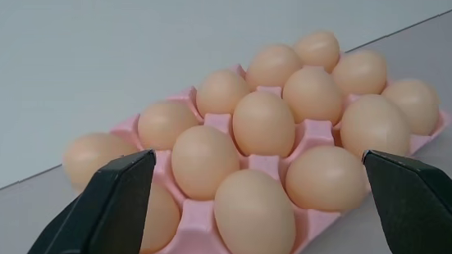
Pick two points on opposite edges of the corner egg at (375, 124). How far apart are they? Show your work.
Real size ≈ 3.8 cm
Endpoints: (340, 127), (407, 123)
Apparent size = √((407 − 340)² + (127 − 123)²) = 67 px
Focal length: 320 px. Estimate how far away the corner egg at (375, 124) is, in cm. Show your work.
Depth = focal length × real size / apparent size = 320 × 3.8 / 67 = 18.1 cm
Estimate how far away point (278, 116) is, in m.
0.193
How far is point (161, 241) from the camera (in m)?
0.163
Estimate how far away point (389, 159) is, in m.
0.092
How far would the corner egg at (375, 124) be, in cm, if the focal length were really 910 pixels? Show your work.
Depth = focal length × real size / apparent size = 910 × 3.8 / 67 = 51.6 cm
